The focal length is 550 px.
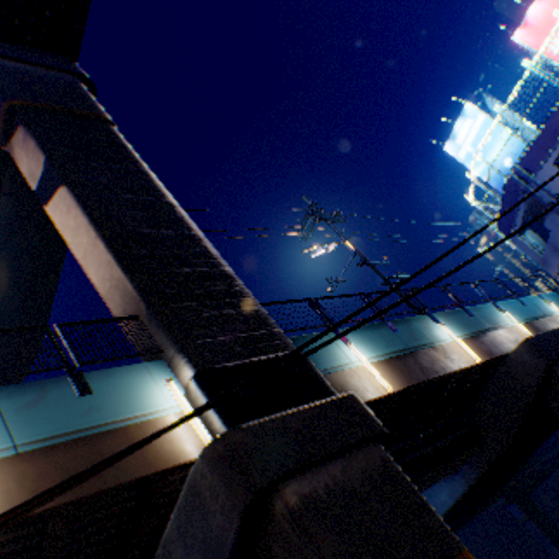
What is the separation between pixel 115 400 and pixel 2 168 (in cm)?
1306

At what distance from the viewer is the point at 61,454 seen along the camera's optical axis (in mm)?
9715

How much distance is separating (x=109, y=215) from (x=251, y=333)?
4860 mm

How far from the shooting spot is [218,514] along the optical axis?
33.1 ft

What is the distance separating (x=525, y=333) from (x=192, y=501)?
53.5 feet

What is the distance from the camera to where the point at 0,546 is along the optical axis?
9.40 m

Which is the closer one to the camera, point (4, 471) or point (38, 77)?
point (4, 471)

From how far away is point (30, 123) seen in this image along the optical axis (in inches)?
677

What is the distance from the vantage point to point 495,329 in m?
20.9

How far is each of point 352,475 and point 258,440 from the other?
203 centimetres

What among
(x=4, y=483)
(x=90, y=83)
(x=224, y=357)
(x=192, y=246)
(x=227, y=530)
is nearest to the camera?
(x=4, y=483)

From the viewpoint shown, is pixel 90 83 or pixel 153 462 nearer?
pixel 153 462

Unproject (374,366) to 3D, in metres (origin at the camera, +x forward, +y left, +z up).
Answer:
(15.47, -2.81, -2.52)

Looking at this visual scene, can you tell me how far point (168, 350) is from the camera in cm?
1226

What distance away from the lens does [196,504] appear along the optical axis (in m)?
10.6

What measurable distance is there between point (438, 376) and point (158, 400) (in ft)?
29.2

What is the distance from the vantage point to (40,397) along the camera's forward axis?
10.5 meters

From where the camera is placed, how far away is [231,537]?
9840 millimetres

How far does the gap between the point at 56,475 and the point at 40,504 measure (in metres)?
6.67

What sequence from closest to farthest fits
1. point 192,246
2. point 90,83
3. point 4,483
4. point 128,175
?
point 4,483, point 192,246, point 128,175, point 90,83

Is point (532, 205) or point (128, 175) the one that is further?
point (532, 205)

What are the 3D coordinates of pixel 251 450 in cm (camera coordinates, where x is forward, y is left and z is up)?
(1017, 44, -319)

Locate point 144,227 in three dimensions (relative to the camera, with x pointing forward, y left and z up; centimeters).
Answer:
(1512, 334, 127)
